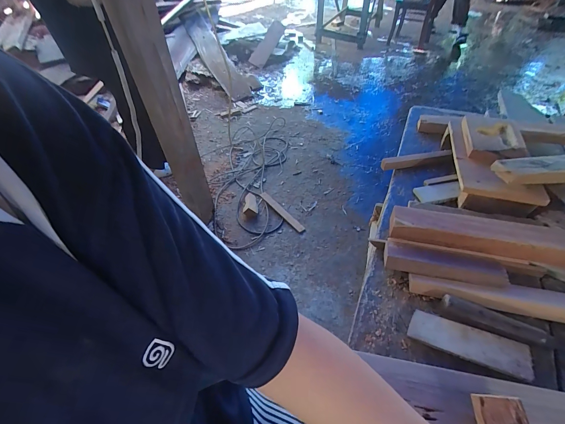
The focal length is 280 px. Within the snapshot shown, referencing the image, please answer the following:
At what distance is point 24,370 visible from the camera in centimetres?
12.8

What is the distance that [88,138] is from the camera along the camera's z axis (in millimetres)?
155

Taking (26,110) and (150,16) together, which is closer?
(26,110)

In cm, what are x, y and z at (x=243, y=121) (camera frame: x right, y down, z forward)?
(-33.2, -77.2, 239.4)

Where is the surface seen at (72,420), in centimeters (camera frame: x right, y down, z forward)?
(-10.5, 10.4, 14.0)

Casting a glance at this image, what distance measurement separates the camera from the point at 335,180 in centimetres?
179.4

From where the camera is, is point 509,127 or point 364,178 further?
point 364,178

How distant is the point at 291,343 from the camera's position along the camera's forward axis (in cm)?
23.0

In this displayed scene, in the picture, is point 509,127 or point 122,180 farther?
point 509,127

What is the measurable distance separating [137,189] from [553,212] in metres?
0.71

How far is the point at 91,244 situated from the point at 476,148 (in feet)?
2.34

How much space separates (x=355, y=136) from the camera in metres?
2.26

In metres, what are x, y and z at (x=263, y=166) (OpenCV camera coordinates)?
(-0.120, -0.295, 1.811)

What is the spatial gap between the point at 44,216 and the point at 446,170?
0.74 m

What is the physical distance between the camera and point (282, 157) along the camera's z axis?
6.474 ft

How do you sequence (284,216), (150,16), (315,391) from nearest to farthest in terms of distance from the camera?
(315,391) < (150,16) < (284,216)

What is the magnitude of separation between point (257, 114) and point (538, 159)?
2279 millimetres

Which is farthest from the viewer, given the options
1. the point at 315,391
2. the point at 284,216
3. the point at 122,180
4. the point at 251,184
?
the point at 251,184

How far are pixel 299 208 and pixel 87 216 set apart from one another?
145.1 centimetres

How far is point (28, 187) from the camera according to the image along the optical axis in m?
0.13

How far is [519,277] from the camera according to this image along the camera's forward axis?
485 millimetres

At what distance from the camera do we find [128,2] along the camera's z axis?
0.76 metres

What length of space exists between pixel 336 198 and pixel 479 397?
1397mm
